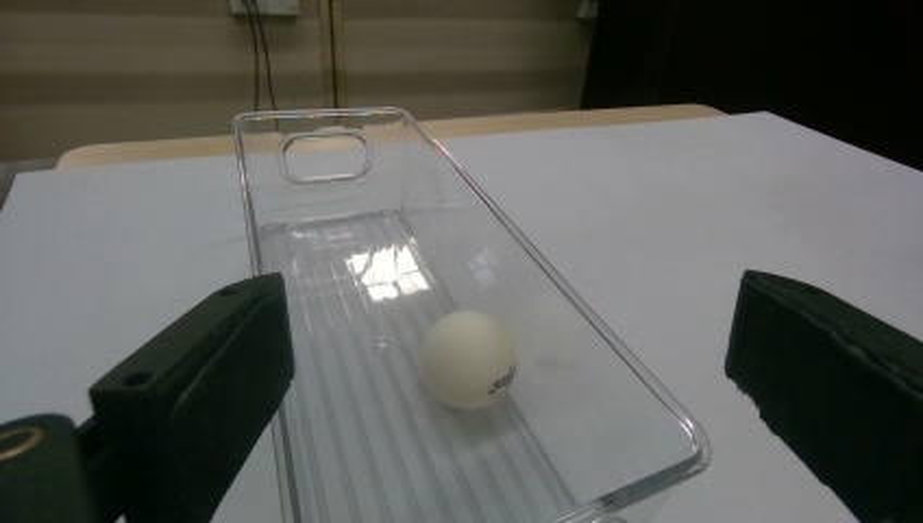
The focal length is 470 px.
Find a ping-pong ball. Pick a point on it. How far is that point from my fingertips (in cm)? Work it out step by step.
Where the fingertips would meet: at (501, 293), depth ≈ 11.4 cm
Ping-pong ball: at (469, 349), depth ≈ 18.4 cm
Forward = object depth - fingertip depth = 18.4 - 11.4 = 7.0 cm
Right of the fingertips ≈ -0.7 cm
Down from the fingertips ≈ 2.6 cm
Distance = sqrt(forward^2 + right^2 + down^2) = sqrt(7.0^2 + (-0.7)^2 + 2.6^2) = 7.5 cm
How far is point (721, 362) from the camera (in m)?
0.246
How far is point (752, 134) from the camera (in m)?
0.549
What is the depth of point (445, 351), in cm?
18.5
